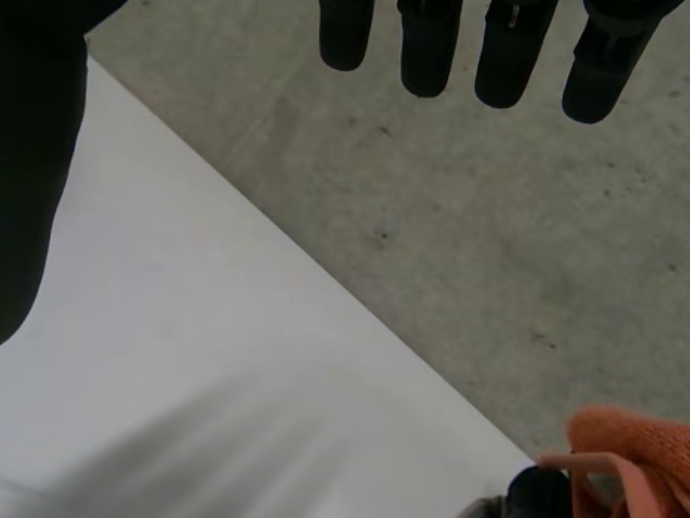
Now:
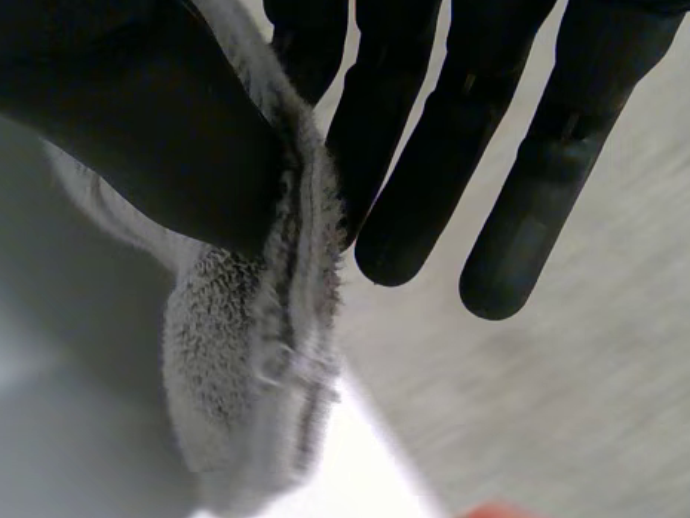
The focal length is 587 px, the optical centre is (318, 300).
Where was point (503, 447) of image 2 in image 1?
[581, 389]
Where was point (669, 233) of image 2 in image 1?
[678, 157]
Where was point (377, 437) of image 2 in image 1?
[464, 408]
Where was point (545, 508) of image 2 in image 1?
hidden
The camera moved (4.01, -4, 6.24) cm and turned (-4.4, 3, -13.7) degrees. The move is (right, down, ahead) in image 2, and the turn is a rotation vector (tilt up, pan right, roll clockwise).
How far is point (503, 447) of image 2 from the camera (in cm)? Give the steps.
Match in image 1: (581, 389)
Lens distortion: small
Without the rotation = (581, 389) rotated by (4.4, -3, 13.7) degrees = (520, 396)
Shift in y = 396 − 447 = -51 px
Pixels from centre = 396 − 300 = 96 px
Depth = (focal length × move down − pixels from centre × move ahead) / shift = (587 × (-4) − 96 × 6.24) / (-51) = (-2348 − 599.04) / (-51) = -2947.04 / (-51) = 57.8 cm
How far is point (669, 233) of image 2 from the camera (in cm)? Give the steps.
Match in image 1: (678, 157)
Lens distortion: small
Without the rotation = (678, 157) rotated by (4.4, -3, 13.7) degrees = (671, 199)
Shift in y = 199 − 233 = -34 px
Pixels from centre = 199 − 300 = -101 px
Depth = (focal length × move down − pixels from centre × move ahead) / shift = (587 × (-4) − (-101) × 6.24) / (-34) = (-2348 − (-630.24)) / (-34) = -1717.76 / (-34) = 50.5 cm
